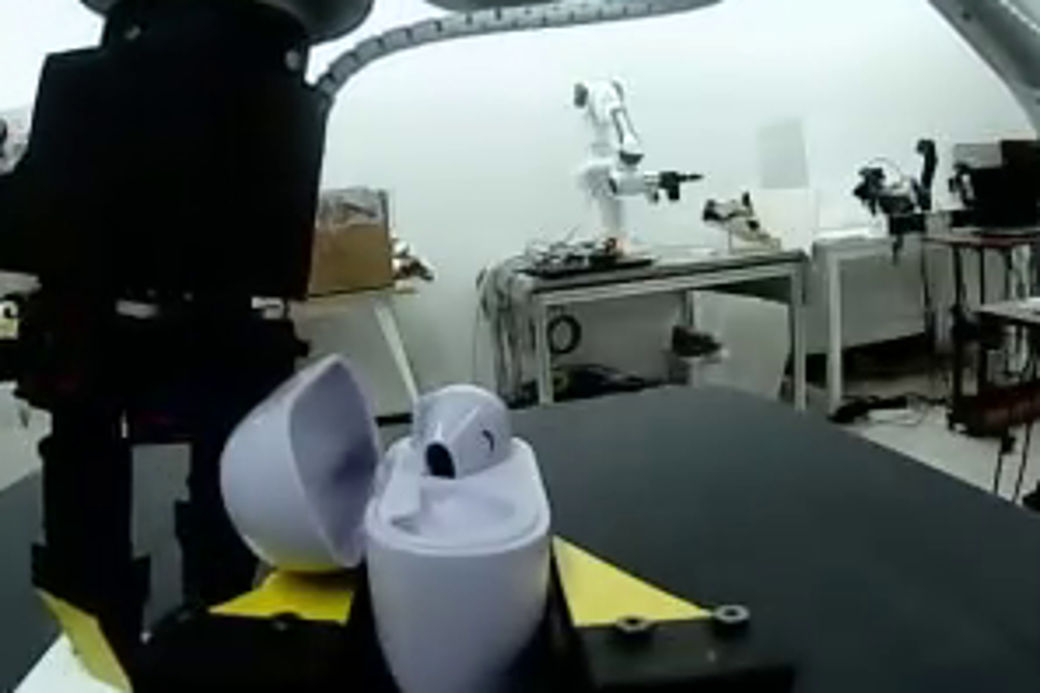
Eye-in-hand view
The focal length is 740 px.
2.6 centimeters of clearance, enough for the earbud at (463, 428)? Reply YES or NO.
YES.

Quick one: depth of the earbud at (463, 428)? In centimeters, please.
The depth is 10.6 centimeters.

